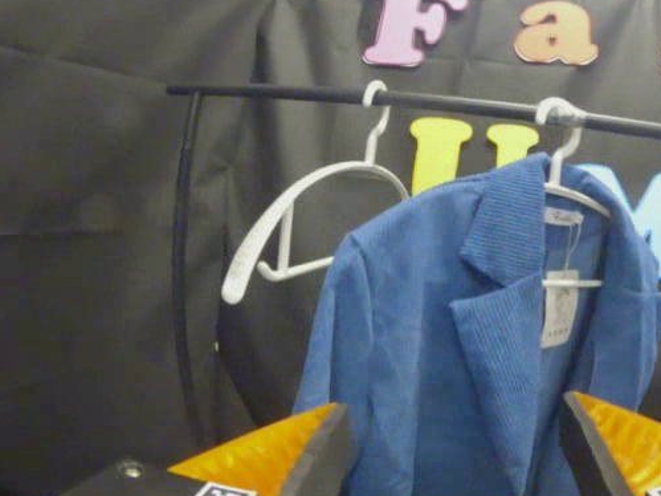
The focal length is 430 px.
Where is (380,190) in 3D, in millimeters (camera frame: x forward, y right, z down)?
(1104, 131, -172)

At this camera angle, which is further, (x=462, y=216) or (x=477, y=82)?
(x=477, y=82)

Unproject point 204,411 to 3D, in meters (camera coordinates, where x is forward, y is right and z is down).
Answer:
(1.081, -0.378, 0.522)

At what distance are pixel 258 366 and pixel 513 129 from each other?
1011 mm

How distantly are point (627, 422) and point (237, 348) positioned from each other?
1140mm

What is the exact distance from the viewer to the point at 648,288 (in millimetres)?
368

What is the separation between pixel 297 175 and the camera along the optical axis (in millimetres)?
1137

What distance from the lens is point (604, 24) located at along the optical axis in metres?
0.856

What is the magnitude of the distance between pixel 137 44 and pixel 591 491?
1096 mm

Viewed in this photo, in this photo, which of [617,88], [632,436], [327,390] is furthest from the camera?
[617,88]

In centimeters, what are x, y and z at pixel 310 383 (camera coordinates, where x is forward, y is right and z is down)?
(30.2, -1.9, 11.4)

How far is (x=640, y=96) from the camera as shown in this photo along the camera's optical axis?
0.828 m

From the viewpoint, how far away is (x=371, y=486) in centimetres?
32.9

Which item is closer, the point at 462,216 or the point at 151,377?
the point at 462,216

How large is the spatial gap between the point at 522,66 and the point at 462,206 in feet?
3.070

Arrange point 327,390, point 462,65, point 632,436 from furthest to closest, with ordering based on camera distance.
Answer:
point 462,65 > point 327,390 > point 632,436

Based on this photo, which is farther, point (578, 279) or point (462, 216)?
point (578, 279)

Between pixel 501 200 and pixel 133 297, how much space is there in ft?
2.926

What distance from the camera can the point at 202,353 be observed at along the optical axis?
1.092 meters

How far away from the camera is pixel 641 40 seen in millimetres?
811

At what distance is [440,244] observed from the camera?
31.6cm

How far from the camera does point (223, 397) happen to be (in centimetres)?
115.9

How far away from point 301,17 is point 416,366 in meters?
1.256
